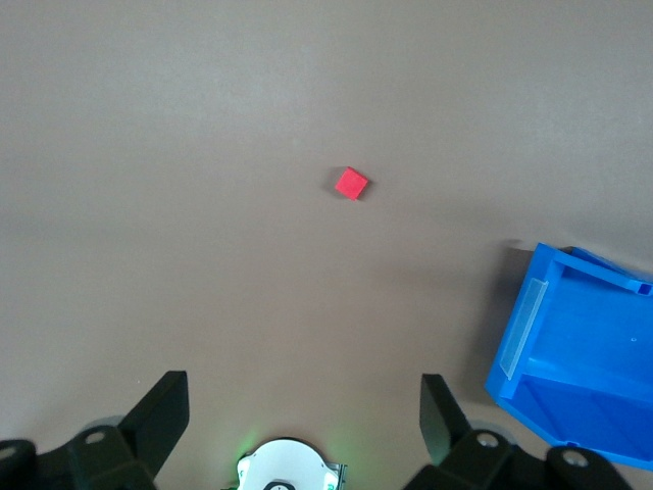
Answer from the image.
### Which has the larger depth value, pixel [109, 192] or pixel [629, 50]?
pixel [109, 192]

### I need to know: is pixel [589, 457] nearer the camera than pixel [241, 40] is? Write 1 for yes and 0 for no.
1

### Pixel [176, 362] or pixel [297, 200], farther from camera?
pixel [176, 362]

